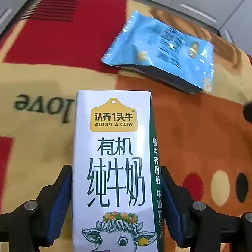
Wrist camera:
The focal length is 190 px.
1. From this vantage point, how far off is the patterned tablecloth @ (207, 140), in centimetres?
Maybe 19.5 cm.
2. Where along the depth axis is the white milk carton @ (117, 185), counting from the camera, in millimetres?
Roughly 96 mm.
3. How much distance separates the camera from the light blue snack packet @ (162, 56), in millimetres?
That's 175 mm.
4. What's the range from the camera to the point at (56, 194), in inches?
That's 3.3 in.
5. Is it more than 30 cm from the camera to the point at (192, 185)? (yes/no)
No.
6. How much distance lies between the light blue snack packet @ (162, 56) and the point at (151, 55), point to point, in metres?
roughly 0.013 m
